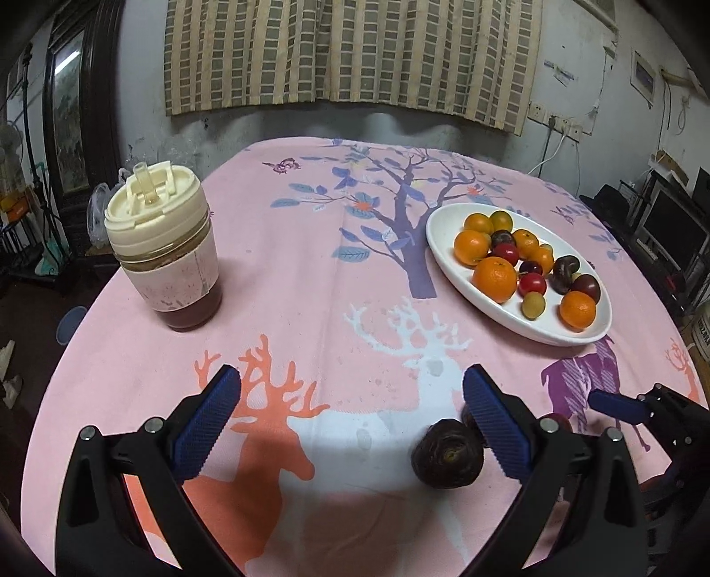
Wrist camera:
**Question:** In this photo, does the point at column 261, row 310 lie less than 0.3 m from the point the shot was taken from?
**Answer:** yes

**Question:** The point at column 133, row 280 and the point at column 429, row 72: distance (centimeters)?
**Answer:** 101.8 cm

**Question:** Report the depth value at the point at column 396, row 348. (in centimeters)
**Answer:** 20.6 cm

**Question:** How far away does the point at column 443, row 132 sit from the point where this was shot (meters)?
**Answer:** 0.908 m

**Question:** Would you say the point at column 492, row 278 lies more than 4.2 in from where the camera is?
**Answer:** yes

